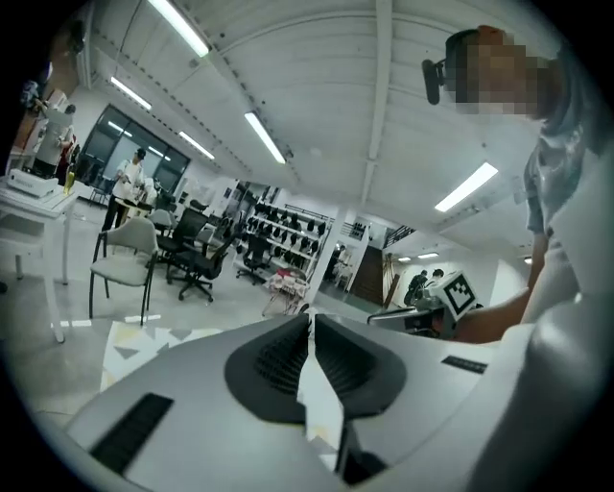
What is the depth value of the spot at (216,314)? Use centimeters. Reply in plain English.
=> The camera is 146 centimeters from the spot at (216,314).
Given 600 centimeters, is the spot at (337,154) nearer the camera than that?
=> yes
Is the spot at (237,150) located more distant from the camera compared to the spot at (239,321)?
=> yes
Estimate the distance from the camera to the spot at (371,212). Use centimeters. Reply in plain English.
=> 358 centimeters or so.
In this picture, how far from the camera is the spot at (328,145)? Use centimeters. Reply in plain English.
=> Estimated at 229 centimeters.
Check: the spot at (364,163) nearer than 560 centimeters to camera?
=> yes
